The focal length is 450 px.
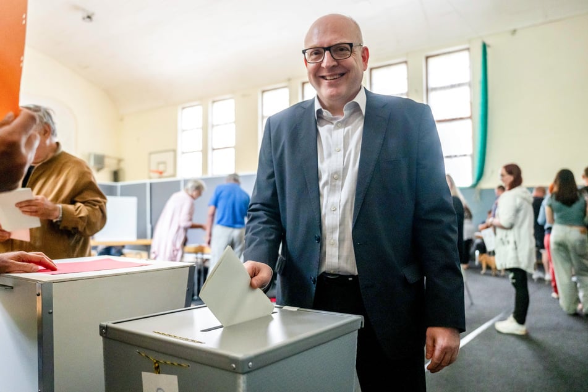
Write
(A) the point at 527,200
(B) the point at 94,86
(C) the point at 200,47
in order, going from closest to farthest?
(A) the point at 527,200 → (C) the point at 200,47 → (B) the point at 94,86

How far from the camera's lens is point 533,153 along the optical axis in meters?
6.76

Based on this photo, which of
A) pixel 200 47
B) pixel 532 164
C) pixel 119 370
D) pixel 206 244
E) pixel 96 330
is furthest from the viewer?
pixel 200 47

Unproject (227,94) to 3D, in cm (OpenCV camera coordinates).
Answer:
(-148, -225, 1000)

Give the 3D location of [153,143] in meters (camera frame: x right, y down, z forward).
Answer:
(-3.49, -1.31, 11.13)

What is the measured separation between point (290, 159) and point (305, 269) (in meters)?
0.29

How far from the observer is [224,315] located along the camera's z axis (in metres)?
0.76

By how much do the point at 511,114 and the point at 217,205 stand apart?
490 cm

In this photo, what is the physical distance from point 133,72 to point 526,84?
783 centimetres

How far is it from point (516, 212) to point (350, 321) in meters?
3.14

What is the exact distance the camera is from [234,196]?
4.70 m

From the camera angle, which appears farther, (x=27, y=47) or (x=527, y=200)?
(x=27, y=47)

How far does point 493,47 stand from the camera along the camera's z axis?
7125 millimetres

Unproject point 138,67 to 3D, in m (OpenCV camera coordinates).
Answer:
(-3.37, -2.78, 9.75)

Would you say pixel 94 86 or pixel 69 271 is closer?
pixel 69 271

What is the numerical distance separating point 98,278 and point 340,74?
789 mm

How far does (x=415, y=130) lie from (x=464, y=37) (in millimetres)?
7039

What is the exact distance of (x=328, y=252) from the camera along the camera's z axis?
3.67ft

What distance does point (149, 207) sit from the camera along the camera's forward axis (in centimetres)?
758

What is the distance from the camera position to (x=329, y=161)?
1170 mm

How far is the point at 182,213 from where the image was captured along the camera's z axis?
4.88 m

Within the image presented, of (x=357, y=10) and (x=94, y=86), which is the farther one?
(x=94, y=86)

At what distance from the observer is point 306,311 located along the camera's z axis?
0.89 m
